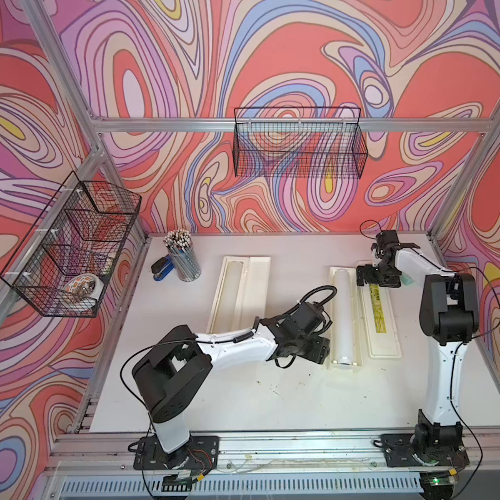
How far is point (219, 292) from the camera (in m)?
0.96
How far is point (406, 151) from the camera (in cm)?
100.4
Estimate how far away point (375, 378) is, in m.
0.87
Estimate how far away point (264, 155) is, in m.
1.01
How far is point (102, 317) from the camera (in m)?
0.99
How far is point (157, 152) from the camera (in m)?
1.00
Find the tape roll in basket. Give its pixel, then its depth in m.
(88, 284), 0.744 m
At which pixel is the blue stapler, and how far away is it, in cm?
(161, 268), 107.1 cm
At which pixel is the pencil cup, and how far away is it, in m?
(178, 242), 0.950 m
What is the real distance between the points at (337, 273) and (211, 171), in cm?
55.7
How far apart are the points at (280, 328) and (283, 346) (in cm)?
4.2
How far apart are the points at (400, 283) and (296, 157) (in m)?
0.54
